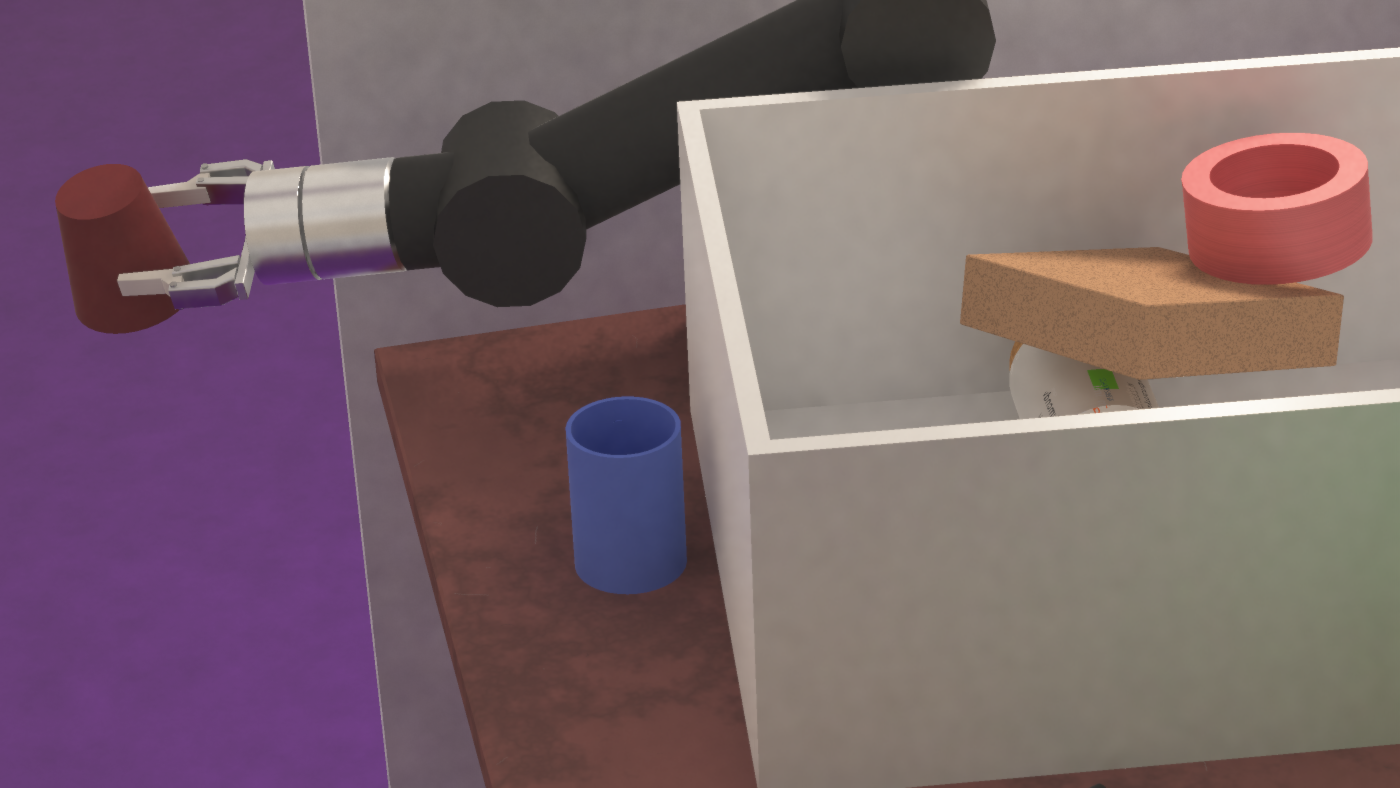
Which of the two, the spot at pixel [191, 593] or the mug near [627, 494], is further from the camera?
the spot at pixel [191, 593]
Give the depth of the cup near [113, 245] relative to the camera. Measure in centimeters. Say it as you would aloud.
two hundred five centimetres
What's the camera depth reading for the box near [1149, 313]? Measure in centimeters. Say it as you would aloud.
one hundred eighty centimetres
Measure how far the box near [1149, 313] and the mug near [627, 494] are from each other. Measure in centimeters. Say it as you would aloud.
thirty-two centimetres
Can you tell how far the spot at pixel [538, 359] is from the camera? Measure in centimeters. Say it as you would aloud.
two hundred fourteen centimetres
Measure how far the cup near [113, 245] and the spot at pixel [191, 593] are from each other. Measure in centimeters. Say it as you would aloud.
one hundred fifty-two centimetres
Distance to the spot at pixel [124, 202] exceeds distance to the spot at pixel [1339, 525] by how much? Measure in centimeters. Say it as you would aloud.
thirty-seven centimetres
